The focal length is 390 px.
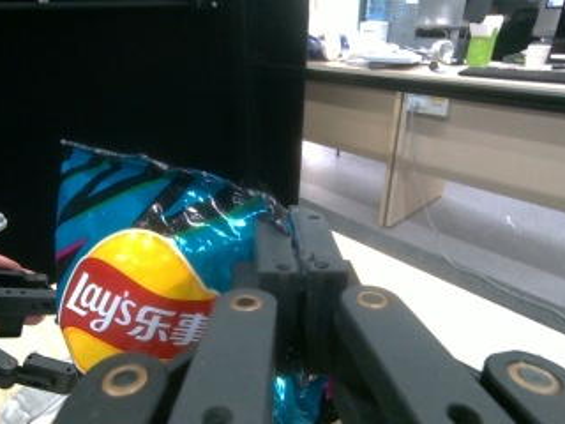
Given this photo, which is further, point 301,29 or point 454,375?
point 301,29

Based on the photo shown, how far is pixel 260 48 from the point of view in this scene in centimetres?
145.6

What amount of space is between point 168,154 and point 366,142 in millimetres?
930

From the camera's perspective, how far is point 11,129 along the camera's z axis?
103.8cm

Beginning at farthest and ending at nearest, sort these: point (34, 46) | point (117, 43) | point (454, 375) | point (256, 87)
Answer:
point (256, 87), point (117, 43), point (34, 46), point (454, 375)

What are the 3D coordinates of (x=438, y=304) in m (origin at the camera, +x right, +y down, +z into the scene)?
(0.202, 0.121, 0.518)

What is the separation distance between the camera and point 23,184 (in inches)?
43.36

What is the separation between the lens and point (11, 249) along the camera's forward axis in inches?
44.64

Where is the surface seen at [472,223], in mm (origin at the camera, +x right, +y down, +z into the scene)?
(943, 57, 2000)

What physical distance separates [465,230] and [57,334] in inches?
74.48

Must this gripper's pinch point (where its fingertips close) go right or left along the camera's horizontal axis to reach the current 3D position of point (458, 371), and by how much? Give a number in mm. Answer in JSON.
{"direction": "right", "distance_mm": 25}

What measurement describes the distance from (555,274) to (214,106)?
60.50 inches

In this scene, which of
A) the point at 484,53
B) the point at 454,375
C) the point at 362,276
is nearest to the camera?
the point at 454,375

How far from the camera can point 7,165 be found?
3.464ft

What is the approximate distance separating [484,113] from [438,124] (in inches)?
6.92

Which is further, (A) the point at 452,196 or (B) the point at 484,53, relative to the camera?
(A) the point at 452,196

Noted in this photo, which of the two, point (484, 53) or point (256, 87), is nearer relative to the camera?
point (256, 87)

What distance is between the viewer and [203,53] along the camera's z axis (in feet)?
4.602

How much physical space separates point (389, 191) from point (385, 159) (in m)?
0.154

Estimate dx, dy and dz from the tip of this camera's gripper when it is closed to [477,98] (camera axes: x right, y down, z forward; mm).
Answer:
(509, -305, 935)

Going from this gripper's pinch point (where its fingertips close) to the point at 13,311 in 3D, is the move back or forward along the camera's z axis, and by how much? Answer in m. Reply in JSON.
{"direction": "forward", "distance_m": 0.173}

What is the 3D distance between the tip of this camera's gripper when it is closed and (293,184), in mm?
1498

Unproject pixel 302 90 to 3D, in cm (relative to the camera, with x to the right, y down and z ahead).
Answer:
(7.1, -44.3, 141.8)

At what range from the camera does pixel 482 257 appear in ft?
5.746

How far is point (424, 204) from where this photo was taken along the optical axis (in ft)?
6.840

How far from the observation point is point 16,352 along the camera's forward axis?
430mm

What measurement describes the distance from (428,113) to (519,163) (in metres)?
0.382
